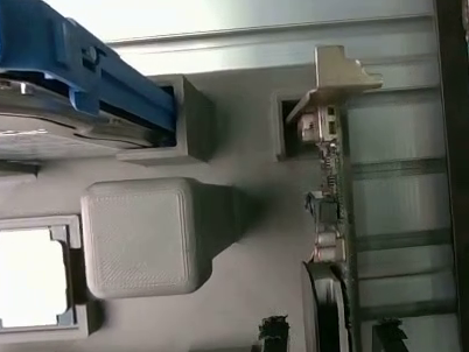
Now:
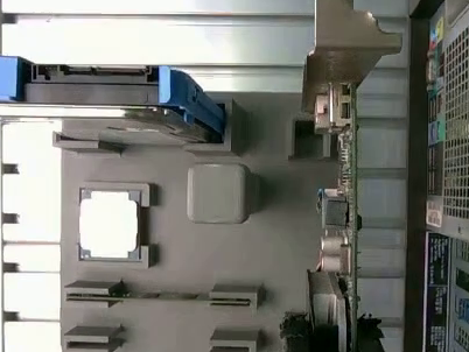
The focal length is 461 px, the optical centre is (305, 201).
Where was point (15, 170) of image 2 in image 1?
out of view
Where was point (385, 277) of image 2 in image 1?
[427, 313]
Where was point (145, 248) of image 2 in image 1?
[81, 308]
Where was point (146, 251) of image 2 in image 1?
[83, 311]
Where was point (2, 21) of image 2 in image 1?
out of view
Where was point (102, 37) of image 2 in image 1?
out of view
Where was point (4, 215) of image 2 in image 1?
out of view
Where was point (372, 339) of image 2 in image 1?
on the gripper
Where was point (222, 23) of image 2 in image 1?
out of view
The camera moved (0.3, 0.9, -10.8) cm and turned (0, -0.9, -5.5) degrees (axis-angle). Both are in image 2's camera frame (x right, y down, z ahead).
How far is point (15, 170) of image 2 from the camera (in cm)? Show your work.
Match in image 1: out of view, so can't triangulate
Estimated depth ≈ 37.1 cm
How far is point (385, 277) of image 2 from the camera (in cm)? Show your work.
Match in image 1: (427, 313)
Lens distortion: small
Without the rotation = (427, 313) rotated by (0, 0.9, 5.5) degrees = (423, 325)
Shift in y = 325 - 277 = 48 px
Pixels from centre = 325 - 201 = 124 px
Depth = (focal length × move down - pixels from centre × move ahead) / shift = (461 × 0.9 - 124 × (-10.8)) / 48 = (414.9 - (-1339.2)) / 48 = 1754.1 / 48 = 36.5 cm
